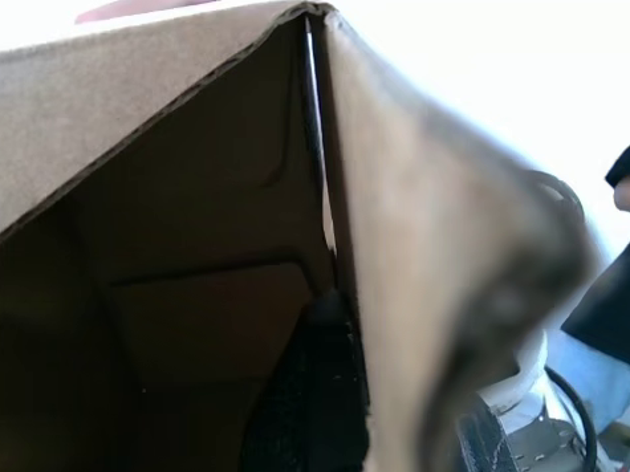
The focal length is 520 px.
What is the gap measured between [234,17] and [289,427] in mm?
48

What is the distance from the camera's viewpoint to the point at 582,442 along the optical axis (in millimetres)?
275

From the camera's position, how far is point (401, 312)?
0.199 feet

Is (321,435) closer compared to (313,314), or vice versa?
(321,435)

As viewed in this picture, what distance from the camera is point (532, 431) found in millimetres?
271

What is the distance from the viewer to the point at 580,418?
0.28 metres

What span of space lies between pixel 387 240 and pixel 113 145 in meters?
0.03

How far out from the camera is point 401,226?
0.06m

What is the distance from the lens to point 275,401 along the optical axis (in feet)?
0.22

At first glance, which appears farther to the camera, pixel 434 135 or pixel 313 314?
pixel 313 314

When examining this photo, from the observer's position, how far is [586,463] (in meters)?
0.27

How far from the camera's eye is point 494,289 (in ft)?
0.16

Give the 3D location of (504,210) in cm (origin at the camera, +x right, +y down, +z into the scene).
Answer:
(1.8, -0.2, 5.0)

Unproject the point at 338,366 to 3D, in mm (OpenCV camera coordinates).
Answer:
(3, 18, 71)

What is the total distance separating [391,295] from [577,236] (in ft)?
0.07

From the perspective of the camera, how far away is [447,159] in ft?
0.19

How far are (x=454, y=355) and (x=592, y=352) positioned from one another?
1.06 metres

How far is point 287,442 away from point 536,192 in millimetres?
40

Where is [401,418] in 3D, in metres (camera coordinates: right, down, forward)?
(0.010, 0.021, 0.060)
